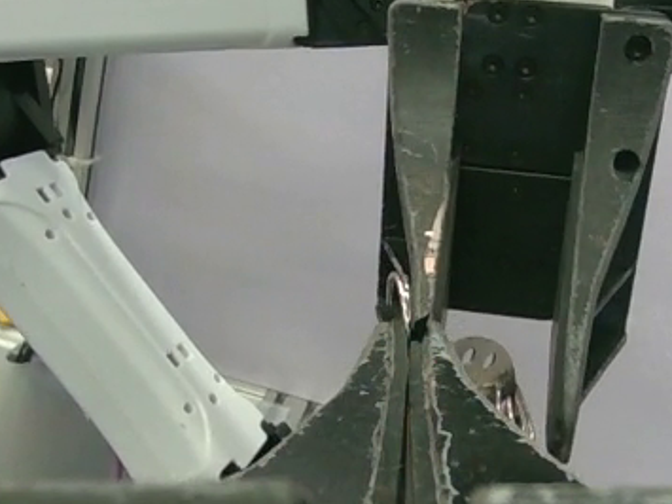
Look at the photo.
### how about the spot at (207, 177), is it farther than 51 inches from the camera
nope

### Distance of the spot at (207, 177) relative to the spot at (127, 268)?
approx. 11.5 inches

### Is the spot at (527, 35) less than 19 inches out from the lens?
yep

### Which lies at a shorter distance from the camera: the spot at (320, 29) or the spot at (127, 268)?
the spot at (320, 29)

